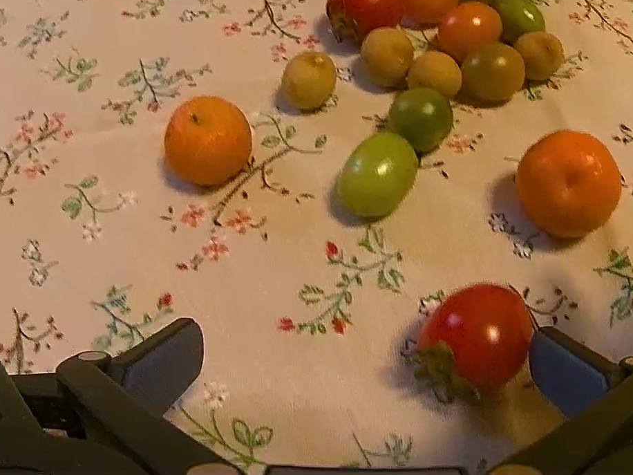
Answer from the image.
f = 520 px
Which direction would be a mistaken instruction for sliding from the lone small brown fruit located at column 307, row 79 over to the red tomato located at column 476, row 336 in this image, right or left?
left
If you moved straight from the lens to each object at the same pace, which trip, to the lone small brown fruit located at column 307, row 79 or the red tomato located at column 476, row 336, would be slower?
the lone small brown fruit
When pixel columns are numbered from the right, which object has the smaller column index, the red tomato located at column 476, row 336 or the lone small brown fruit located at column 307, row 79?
the red tomato
